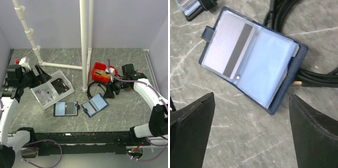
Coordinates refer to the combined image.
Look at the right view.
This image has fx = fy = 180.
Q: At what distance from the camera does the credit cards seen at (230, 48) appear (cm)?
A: Approximately 28.0 cm.
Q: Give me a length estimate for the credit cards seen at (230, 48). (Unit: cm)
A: around 9.0 cm
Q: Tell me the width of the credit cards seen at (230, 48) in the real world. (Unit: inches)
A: That'd be about 2.3 in.
